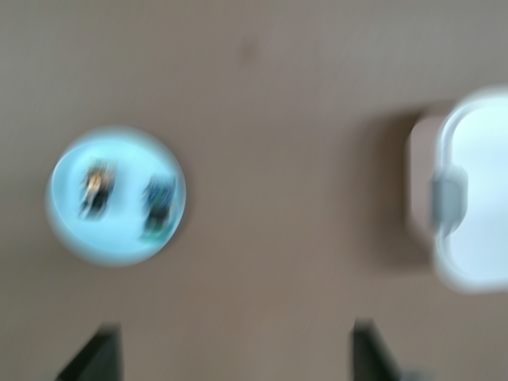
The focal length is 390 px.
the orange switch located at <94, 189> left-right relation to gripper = left
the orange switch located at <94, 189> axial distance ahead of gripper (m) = 0.367
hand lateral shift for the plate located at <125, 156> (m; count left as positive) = +0.186
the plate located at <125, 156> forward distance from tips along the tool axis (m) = 0.399
